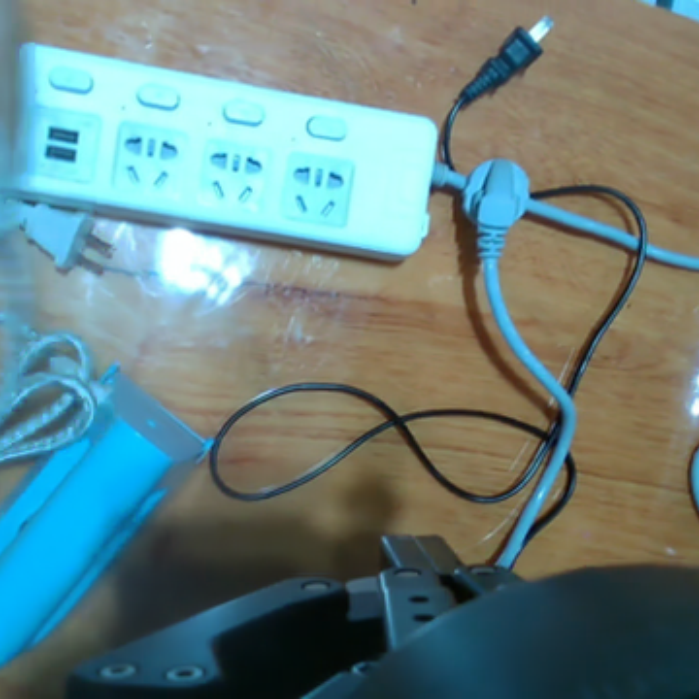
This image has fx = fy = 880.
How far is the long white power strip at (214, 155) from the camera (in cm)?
43.1
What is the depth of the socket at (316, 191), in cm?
43.4
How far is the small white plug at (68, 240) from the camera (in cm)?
44.0
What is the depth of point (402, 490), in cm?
47.8
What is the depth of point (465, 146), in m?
0.480
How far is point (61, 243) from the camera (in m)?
0.439
